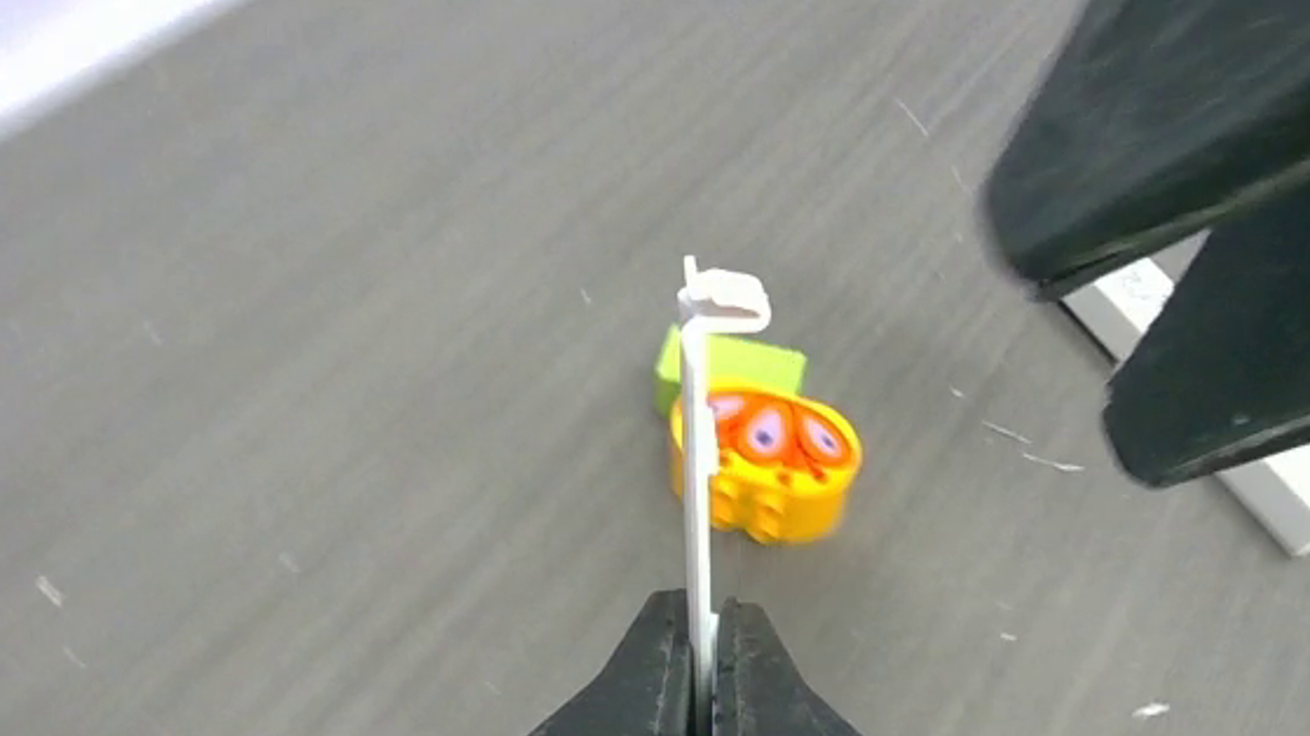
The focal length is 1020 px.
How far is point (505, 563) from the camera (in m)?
0.34
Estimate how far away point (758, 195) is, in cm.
44.9
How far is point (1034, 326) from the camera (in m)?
0.42
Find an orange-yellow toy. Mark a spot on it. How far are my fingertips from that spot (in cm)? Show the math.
Where the fingertips would meet: at (697, 622), depth ≈ 14.9 cm
Orange-yellow toy: at (790, 453), depth ≈ 33.7 cm
Forward = object depth - fingertip depth = 33.7 - 14.9 = 18.8 cm
Right of the fingertips ≈ 2.7 cm
Down from the fingertips ≈ -3.3 cm
Distance = √(forward² + right² + down²) = √(18.8² + 2.7² + (-3.3)²) = 19.3 cm
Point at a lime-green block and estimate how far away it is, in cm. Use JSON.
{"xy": [744, 359], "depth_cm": 36.6}
